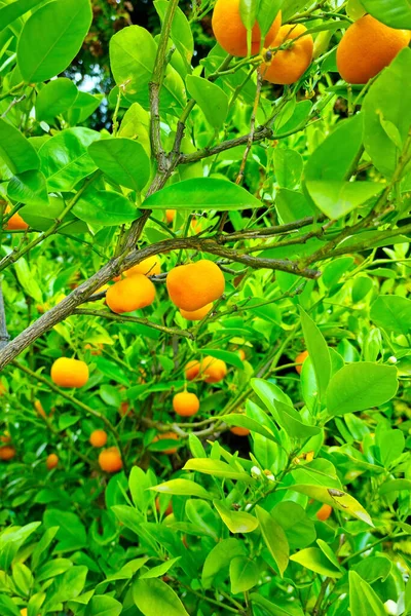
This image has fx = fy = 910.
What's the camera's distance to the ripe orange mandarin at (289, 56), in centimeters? around 77 cm
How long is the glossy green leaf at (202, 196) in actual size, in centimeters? around 8 cm
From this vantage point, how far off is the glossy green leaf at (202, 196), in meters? around 0.68 m
